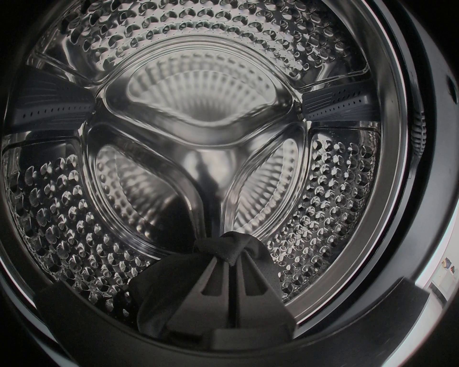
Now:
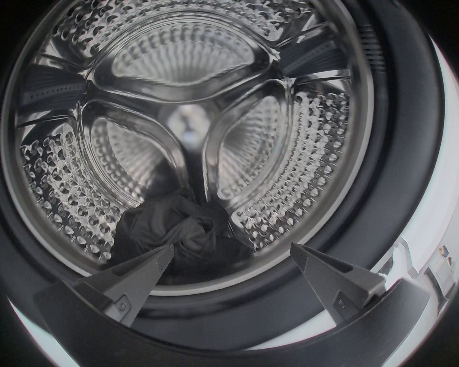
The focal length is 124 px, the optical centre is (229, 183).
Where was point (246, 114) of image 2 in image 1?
[267, 158]
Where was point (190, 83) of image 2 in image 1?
[214, 123]
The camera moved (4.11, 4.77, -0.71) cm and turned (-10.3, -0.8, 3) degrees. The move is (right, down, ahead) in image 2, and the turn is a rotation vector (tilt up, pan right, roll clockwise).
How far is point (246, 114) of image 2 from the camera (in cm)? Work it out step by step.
Same point in image 1: (267, 158)
Lens distortion: too large to triangulate
Estimated depth: about 24.2 cm
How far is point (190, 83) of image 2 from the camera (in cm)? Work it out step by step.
Same point in image 1: (214, 123)
Lens distortion: too large to triangulate
Estimated depth: about 17.6 cm
